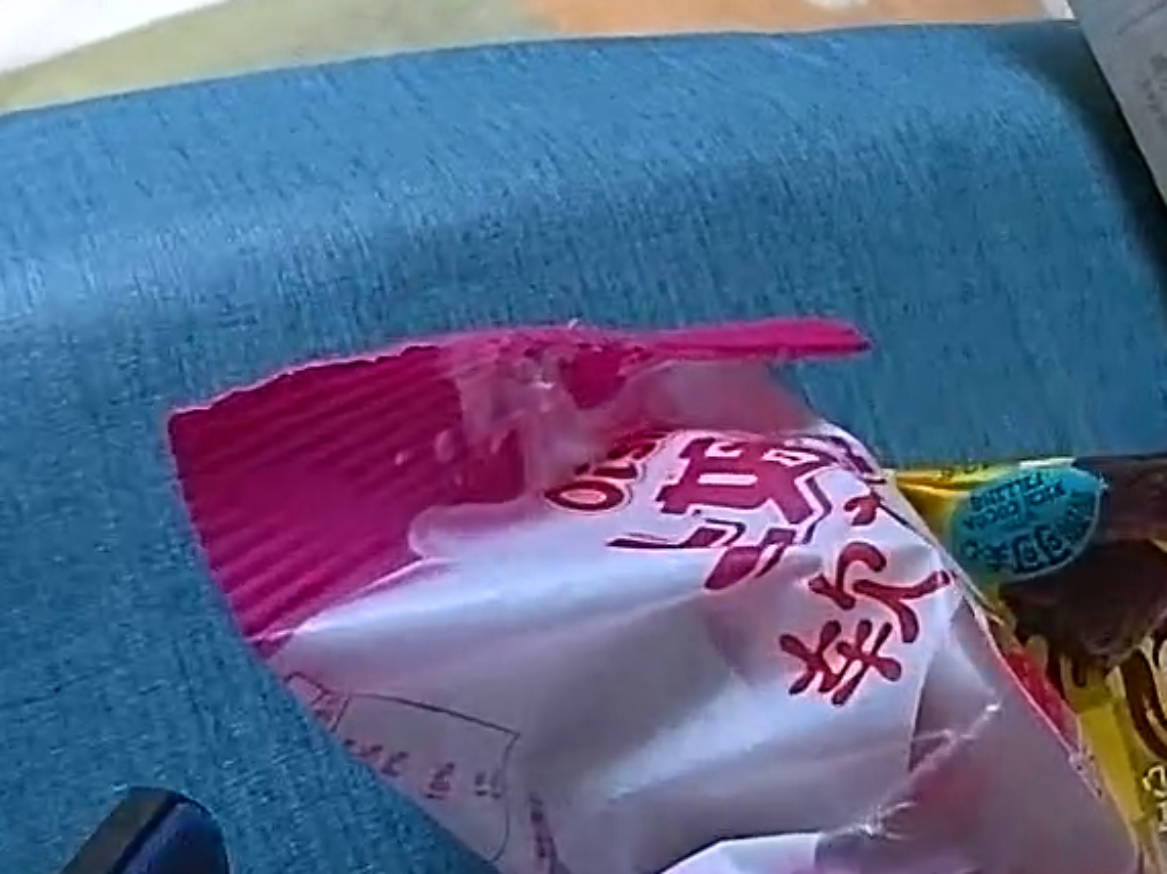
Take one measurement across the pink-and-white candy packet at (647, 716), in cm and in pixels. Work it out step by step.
Actual size ≈ 5.0 cm
Edges: (446, 826), (945, 553)
Size in pixels = √((945 − 446)² + (826 − 553)²) = 569 px
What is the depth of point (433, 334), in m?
0.15
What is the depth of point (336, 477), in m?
0.10
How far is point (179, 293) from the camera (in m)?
0.13
